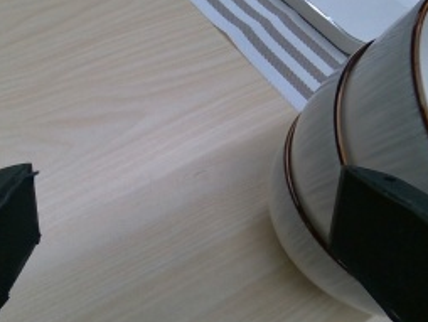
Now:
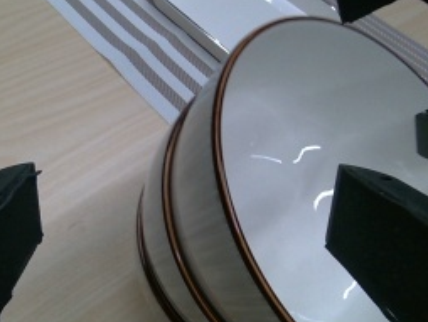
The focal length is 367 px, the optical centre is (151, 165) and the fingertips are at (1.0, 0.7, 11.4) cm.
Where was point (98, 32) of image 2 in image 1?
[214, 8]
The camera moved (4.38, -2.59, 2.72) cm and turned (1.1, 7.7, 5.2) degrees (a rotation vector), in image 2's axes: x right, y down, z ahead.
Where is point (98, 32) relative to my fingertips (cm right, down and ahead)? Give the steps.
In image 1: (214, 8)
Lens distortion: small
Without the rotation = (214, 8) rotated by (-1.1, -7.7, -5.2) degrees = (150, 15)
Disparity in x = 150 - 98 = 52 px
Pixels from centre = 150 - 151 = -1 px
Depth = (focal length * move right - pixels from centre * move ahead) / disparity = (367 * 4.38 - (-1) * 2.72) / 52 = (1607.46 - (-2.72)) / 52 = 1610.18 / 52 = 31.0 cm
Right of the camera = (x - centre x) * depth / focal length = (98 - 151) * 31.0 / 367 = -4.5 cm
Down from the camera = (y - centre y) * depth / focal length = (32 - 165) * 31.0 / 367 = -11.2 cm
From the fingertips = (right, down, depth) - fingertips = (-4.5, -11.2, 31.0) - (1.0, 0.7, 11.4) = (-5.5, -11.9, 19.6) cm
Between the fingers? no
